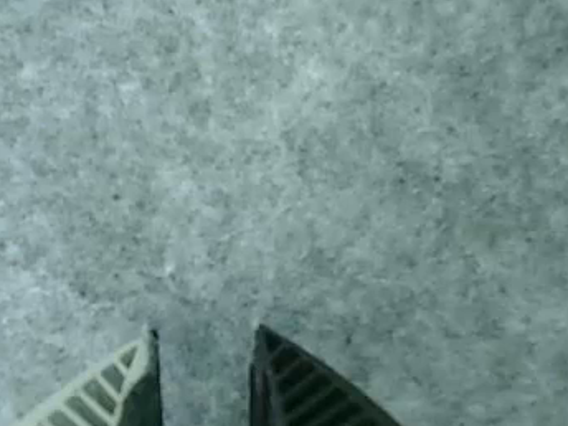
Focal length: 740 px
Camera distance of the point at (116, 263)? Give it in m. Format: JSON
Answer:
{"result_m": 0.122}
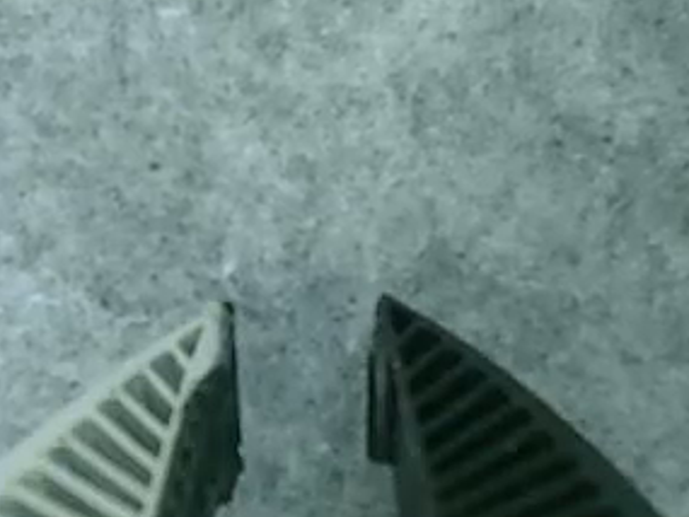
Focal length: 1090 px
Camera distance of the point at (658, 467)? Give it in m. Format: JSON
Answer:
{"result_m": 0.134}
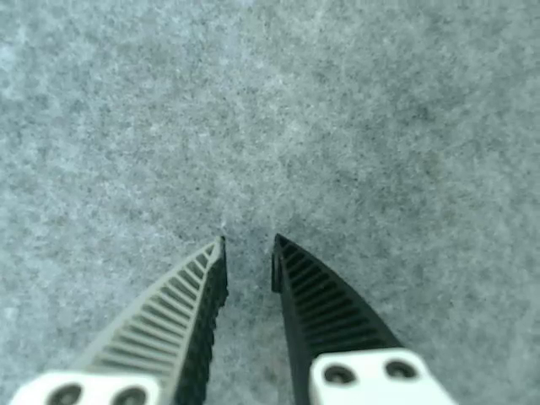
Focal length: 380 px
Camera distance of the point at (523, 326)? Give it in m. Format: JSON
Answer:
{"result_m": 0.142}
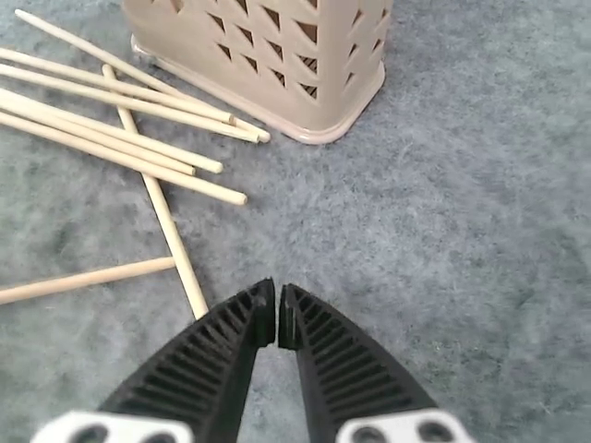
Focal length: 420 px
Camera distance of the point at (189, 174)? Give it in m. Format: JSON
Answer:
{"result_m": 0.195}
